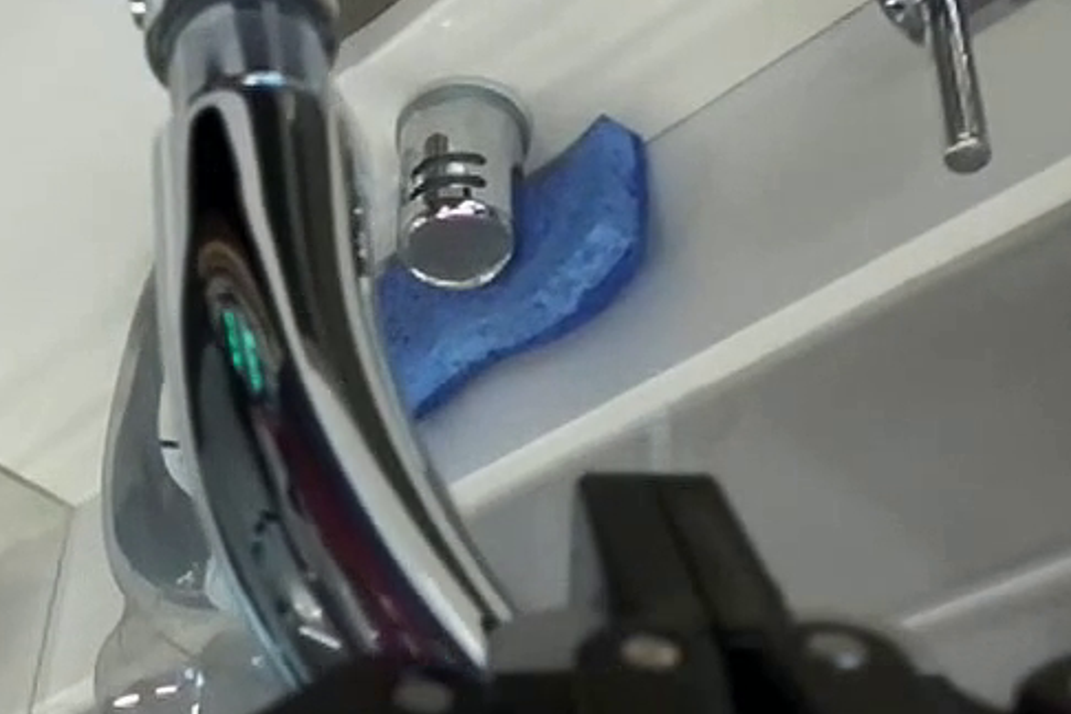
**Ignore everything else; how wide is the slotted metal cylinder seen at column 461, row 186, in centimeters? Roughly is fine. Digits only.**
4

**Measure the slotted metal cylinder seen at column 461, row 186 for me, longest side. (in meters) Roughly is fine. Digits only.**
0.07

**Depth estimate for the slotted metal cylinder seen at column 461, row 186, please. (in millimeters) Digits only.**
519

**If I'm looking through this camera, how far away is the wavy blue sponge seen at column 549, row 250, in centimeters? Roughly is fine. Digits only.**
52

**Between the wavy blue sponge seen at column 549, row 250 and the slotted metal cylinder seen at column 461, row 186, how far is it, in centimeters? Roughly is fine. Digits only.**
4

